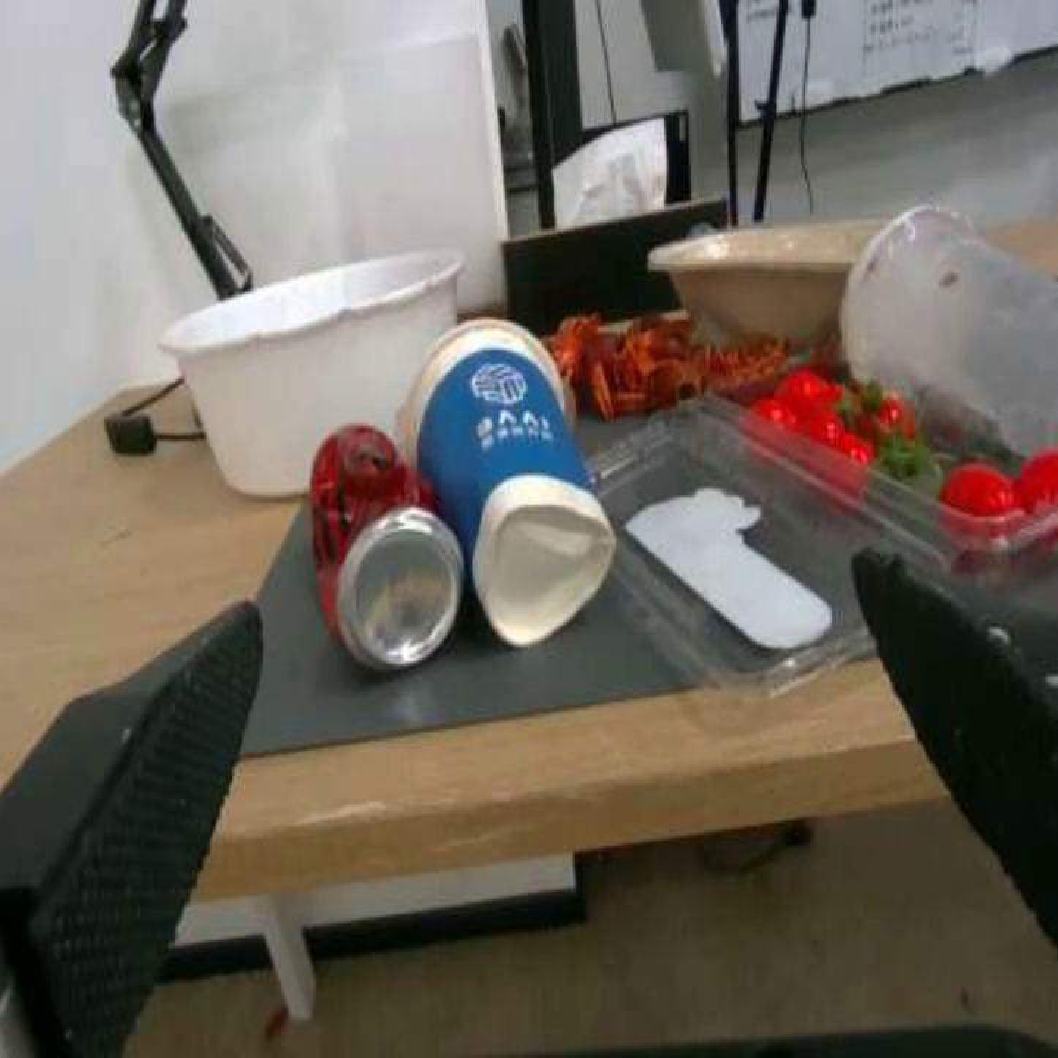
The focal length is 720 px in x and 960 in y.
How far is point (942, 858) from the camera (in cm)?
110.9
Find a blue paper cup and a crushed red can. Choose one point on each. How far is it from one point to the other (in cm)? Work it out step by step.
Blue paper cup: pixel (485, 431), depth: about 31.0 cm
Crushed red can: pixel (387, 553), depth: about 28.4 cm
Offset in the image plane: about 5.5 cm
Depth offset = 31.0 - 28.4 = 2.6 cm
Distance = sqrt(offset in the image plane^2 + depth offset^2) = sqrt(5.5^2 + 2.6^2) = 6.1 cm
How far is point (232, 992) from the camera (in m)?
1.13
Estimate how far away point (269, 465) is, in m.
0.48
